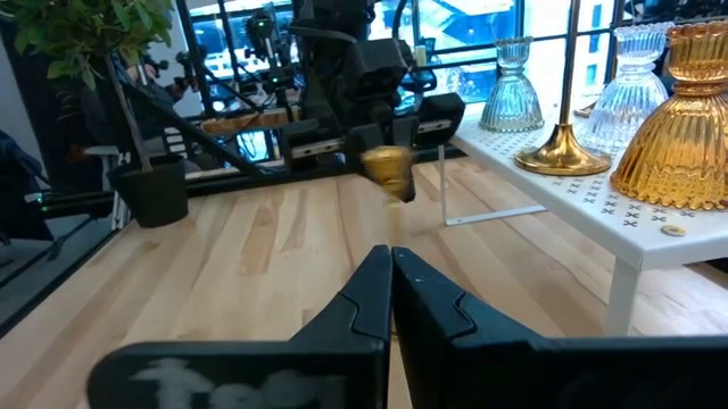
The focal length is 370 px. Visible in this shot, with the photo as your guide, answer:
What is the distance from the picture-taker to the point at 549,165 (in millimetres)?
265

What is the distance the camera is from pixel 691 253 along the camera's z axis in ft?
0.559

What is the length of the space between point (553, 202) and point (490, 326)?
19.7cm

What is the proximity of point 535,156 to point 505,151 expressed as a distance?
4.7 centimetres

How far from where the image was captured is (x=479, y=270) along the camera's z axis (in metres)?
0.396

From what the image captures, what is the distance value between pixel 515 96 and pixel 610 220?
0.227 metres

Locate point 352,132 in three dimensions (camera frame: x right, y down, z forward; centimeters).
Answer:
(-1.0, -6.4, 33.1)

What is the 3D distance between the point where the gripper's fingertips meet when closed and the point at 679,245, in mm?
148

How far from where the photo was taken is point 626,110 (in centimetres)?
30.3

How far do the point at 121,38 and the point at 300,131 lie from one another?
1.172ft

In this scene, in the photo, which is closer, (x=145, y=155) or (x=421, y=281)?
(x=421, y=281)

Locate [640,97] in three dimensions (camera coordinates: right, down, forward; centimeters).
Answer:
(23.0, -8.8, 30.3)

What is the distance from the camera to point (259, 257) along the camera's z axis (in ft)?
1.576

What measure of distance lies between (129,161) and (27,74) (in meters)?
2.261

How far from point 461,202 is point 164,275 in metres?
0.423

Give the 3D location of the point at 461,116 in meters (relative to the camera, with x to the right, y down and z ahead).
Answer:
(0.101, -0.090, 0.380)

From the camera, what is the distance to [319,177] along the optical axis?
0.757 metres

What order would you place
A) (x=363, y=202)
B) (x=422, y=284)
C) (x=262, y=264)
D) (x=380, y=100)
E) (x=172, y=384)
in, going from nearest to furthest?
(x=172, y=384)
(x=422, y=284)
(x=380, y=100)
(x=262, y=264)
(x=363, y=202)

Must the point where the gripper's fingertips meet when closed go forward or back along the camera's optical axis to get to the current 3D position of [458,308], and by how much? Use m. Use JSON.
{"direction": "back", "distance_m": 0.040}

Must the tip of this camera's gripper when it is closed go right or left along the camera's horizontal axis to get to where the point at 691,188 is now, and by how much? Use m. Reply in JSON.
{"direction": "right", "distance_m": 0.163}

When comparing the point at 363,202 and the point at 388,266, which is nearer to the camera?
the point at 388,266

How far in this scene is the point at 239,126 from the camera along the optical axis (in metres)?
1.712

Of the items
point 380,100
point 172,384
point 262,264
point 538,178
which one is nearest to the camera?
point 172,384

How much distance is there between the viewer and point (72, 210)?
0.708m

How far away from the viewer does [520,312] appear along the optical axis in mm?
330

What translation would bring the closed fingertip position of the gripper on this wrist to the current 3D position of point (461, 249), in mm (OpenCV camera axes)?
(107, 36, 333)

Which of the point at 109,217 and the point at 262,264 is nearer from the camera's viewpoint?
the point at 262,264
